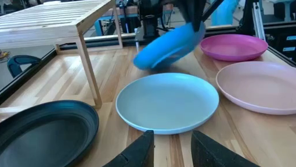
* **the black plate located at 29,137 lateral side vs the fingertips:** left
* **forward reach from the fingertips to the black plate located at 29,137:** 19.7 cm
